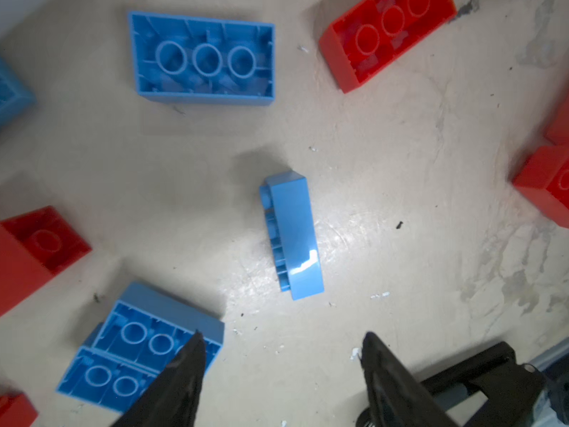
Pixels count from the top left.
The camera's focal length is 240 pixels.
The Euclidean distance from the gripper fingertips to the red lego @ (10, 260) is 5.0 in.
The gripper's remaining advance to be level with the blue brick @ (286, 200) is 1.9 in.
The left/right gap between the gripper fingers and the blue brick @ (286, 200) measures 0.1 in to the right.
